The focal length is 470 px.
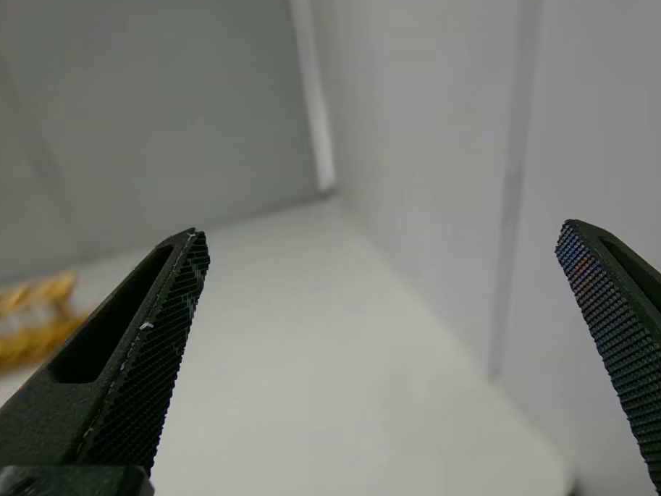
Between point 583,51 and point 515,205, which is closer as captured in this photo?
point 583,51

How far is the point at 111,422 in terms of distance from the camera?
0.244 feet

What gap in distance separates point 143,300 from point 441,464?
14.15 inches

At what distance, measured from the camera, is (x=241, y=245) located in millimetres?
735

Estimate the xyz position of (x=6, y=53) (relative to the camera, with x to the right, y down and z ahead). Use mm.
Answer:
(-397, -239, 594)

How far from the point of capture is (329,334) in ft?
1.78

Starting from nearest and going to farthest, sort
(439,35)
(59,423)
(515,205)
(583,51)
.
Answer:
(59,423)
(583,51)
(515,205)
(439,35)

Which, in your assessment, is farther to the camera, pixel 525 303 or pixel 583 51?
pixel 525 303

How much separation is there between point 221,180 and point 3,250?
1.096 feet

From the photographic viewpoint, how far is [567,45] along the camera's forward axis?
0.26 meters

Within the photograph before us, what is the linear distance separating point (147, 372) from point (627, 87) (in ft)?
0.83

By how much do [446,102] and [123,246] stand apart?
57.8 cm

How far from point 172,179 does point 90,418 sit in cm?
71.0

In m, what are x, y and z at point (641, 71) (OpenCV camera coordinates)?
(0.148, -0.084, 0.219)

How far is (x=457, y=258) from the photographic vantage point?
1.523 feet

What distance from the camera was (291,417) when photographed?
0.45m

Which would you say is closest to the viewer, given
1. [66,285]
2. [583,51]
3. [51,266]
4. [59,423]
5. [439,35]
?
[59,423]

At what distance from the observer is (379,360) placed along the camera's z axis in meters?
0.50

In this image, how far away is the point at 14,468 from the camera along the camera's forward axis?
0.06 m

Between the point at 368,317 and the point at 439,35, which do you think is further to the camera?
the point at 368,317

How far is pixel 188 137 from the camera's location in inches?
28.12

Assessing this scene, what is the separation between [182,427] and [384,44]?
43.1 centimetres

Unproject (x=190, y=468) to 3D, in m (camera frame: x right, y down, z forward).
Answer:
(-0.125, 0.196, 0.419)
